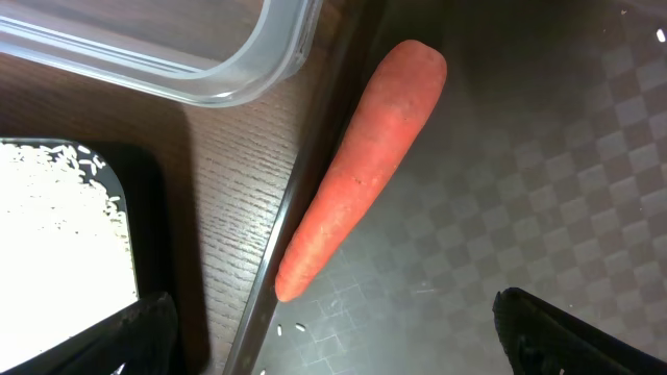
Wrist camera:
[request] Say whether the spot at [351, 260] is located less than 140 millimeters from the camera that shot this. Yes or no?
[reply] no
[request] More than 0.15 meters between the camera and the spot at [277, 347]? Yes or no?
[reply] yes
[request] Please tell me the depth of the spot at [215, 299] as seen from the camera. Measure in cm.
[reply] The spot at [215, 299] sits about 20 centimeters away.
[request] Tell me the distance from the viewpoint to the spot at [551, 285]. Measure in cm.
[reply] 18 centimeters from the camera.
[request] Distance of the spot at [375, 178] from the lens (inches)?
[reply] 6 inches from the camera.
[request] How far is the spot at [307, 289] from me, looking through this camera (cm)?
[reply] It's about 19 centimeters away.
